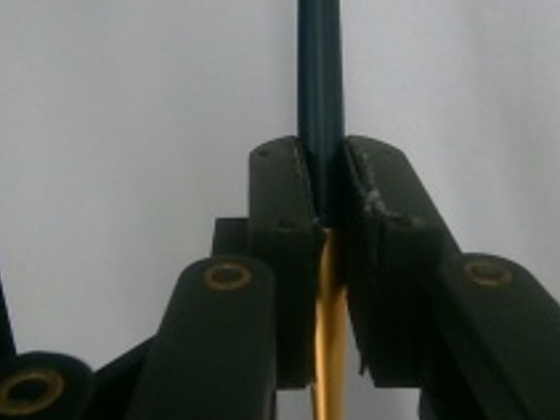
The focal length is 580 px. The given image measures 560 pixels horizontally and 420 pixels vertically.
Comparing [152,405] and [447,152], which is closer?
[152,405]

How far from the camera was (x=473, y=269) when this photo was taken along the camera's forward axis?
0.07 meters

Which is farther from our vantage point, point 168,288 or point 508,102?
point 168,288

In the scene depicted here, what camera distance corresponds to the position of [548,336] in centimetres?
6.2

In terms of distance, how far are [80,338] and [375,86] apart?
0.12 meters

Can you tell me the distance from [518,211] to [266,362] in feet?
0.36

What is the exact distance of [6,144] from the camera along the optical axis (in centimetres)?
19.6

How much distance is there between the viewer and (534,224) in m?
0.15

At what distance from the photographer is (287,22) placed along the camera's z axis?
17.3cm

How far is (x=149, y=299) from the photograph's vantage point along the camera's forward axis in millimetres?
174

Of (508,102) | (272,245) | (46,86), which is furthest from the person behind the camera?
(46,86)

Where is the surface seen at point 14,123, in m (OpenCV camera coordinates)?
(-0.090, -0.029, 0.196)

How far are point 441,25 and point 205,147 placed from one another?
7.7 cm

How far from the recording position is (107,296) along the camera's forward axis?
178 millimetres

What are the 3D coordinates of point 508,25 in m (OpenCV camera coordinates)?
(0.062, -0.050, 0.155)

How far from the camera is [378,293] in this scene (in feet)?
0.26

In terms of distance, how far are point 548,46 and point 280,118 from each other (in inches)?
2.95

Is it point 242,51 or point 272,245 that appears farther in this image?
point 242,51

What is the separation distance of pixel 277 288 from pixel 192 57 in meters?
0.12

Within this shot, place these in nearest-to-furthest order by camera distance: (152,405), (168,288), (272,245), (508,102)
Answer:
(152,405)
(272,245)
(508,102)
(168,288)

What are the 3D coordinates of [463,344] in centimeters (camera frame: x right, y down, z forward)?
(2.1, 1.5, 6.6)

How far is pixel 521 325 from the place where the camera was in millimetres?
64

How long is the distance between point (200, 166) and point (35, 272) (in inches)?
2.57
